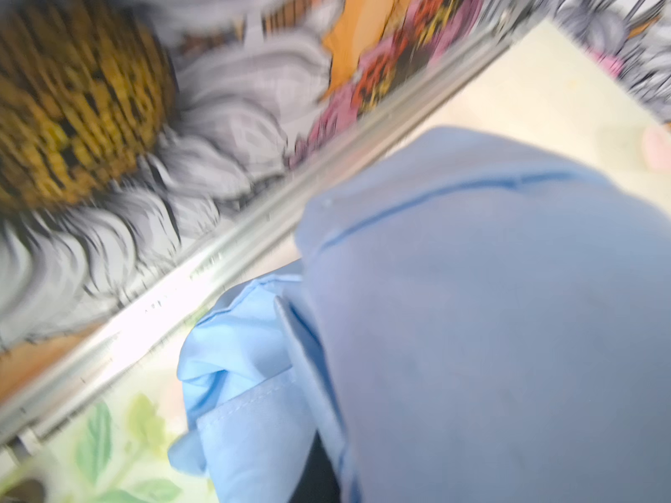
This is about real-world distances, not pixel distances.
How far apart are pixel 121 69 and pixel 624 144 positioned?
0.43 m

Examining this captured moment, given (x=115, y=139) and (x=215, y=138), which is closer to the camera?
(x=115, y=139)

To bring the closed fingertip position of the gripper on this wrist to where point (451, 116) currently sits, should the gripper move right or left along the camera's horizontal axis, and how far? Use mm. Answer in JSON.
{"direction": "right", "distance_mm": 115}

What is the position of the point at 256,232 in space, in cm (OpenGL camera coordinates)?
(-8.3, 2.0, -30.5)

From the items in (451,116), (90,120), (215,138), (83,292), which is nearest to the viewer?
(90,120)

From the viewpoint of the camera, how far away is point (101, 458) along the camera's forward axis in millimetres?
218

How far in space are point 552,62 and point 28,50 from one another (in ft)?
1.40

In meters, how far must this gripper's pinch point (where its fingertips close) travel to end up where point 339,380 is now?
0.03

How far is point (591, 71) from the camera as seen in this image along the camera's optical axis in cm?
29.8

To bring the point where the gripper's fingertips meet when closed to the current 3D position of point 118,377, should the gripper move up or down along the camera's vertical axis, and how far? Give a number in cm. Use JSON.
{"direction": "down", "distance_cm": 4.2}

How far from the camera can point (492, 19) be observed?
354 mm

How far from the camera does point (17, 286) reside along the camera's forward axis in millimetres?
179

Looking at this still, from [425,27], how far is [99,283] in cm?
35.9

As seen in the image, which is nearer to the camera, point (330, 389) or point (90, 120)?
point (330, 389)

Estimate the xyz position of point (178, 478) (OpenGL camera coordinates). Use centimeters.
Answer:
(-11.2, -15.3, -21.6)

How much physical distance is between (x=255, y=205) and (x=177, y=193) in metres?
0.10

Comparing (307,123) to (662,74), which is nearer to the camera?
(307,123)

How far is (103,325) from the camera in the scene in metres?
0.27

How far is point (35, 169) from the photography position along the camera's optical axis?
0.439ft

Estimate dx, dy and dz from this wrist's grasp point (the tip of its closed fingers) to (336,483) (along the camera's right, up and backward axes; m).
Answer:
(-0.005, 0.003, 0.035)

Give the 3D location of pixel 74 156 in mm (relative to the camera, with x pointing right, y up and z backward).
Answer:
(-124, 43, -141)

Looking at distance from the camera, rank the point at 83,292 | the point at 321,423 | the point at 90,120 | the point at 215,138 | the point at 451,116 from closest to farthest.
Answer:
the point at 321,423 < the point at 90,120 < the point at 215,138 < the point at 83,292 < the point at 451,116

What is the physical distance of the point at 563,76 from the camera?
0.969ft

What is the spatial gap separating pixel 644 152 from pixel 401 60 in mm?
278

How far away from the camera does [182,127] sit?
0.555 feet

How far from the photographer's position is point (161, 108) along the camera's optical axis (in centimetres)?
15.2

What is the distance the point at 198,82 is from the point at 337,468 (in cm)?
17.4
